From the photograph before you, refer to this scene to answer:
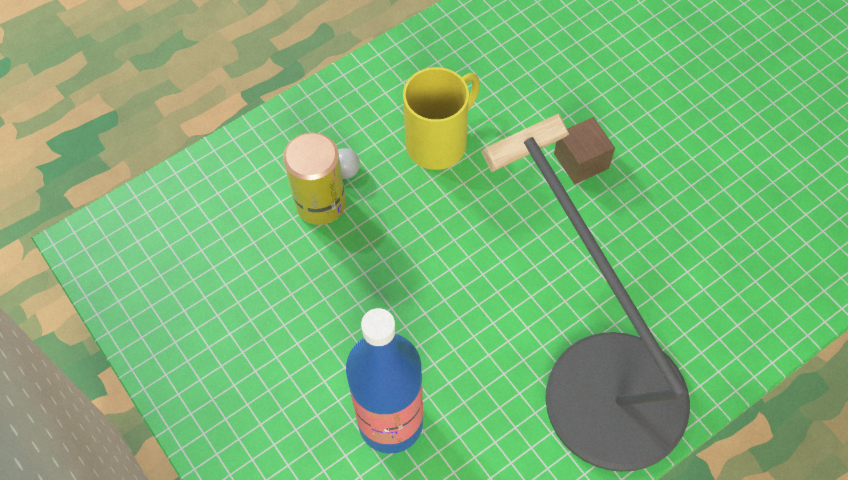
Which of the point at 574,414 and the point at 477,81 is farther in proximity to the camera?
the point at 477,81

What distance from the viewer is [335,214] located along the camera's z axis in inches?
50.76

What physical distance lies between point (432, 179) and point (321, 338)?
260mm

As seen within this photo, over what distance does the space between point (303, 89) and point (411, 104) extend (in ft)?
0.58

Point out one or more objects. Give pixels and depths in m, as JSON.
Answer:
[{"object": "can", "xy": [315, 178], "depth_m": 1.196}, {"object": "ball", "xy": [348, 162], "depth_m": 1.301}]

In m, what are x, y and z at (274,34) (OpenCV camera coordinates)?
(-0.340, -0.468, 2.314)

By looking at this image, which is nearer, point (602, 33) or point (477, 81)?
point (477, 81)

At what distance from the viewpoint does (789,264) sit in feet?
4.17

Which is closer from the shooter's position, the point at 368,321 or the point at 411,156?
the point at 368,321

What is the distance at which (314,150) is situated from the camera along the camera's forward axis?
3.969 ft

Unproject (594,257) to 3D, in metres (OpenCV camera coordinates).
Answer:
(0.173, 0.018, 1.034)

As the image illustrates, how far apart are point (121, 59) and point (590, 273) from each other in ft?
4.67

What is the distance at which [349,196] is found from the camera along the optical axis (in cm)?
132.1

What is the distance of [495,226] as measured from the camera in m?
1.30

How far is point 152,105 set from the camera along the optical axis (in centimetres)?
222.8

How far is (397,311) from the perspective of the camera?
1.25m

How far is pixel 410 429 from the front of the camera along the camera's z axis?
1112 millimetres

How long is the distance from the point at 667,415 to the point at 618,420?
57 millimetres
